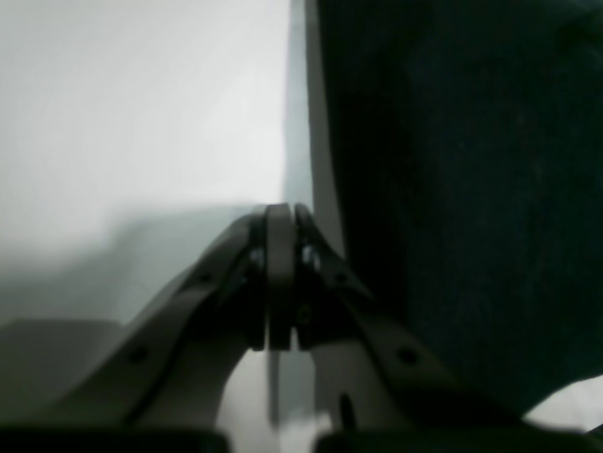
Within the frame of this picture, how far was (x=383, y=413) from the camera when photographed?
60 mm

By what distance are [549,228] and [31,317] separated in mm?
201

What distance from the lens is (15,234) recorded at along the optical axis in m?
0.09

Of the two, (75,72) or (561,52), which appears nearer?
(75,72)

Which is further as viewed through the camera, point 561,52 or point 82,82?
point 561,52

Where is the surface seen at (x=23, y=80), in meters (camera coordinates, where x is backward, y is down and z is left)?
(-0.086, -0.039, 0.075)

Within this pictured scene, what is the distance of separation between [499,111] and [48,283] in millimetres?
172

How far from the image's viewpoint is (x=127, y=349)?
0.198ft

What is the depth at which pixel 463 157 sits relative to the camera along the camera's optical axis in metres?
0.14

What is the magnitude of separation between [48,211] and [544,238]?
0.19 metres

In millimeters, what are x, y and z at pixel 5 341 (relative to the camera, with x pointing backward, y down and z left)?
(-88, 32, 83)

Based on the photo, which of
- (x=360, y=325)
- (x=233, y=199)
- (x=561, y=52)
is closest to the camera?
(x=360, y=325)

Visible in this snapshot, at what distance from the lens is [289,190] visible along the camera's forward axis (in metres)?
0.11

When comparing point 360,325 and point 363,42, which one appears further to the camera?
point 363,42

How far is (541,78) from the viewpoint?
0.15 m

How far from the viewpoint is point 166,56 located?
0.10 meters

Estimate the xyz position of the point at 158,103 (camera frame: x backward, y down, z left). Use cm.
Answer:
(-9.5, -3.5, 4.1)

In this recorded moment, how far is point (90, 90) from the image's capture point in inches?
3.55

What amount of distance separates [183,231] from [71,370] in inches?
2.03

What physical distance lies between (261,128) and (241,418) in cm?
9.0

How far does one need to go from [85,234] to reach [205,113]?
4.8 centimetres

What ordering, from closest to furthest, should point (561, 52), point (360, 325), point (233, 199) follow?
point (360, 325) < point (233, 199) < point (561, 52)

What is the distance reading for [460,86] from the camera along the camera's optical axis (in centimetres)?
13.6
